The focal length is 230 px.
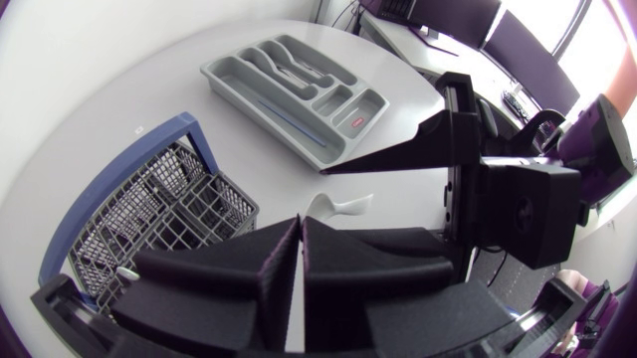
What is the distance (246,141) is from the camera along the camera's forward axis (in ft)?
1.341

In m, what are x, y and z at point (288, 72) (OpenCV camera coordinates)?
(-0.053, -0.228, 0.538)

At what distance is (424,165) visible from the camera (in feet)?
0.356

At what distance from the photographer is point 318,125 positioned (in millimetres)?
431

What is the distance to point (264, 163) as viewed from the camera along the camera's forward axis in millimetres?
391

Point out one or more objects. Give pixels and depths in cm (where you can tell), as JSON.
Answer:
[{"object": "organizer", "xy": [298, 85], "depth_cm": 49.1}, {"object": "spoon", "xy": [338, 207]}]

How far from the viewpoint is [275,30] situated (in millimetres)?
688

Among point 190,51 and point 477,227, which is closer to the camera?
point 477,227

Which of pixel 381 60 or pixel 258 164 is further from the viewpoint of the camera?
pixel 381 60

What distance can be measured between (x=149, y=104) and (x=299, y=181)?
1.252 feet

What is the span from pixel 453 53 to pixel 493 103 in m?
0.422

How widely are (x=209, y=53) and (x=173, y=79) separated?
0.472 feet

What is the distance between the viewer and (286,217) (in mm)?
346

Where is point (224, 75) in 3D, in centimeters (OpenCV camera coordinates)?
(-20.1, -20.7, 48.2)

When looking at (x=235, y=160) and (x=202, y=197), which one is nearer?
(x=202, y=197)

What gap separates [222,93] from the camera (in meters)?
0.442

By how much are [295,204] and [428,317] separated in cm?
33.7

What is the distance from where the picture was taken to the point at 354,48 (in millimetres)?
724
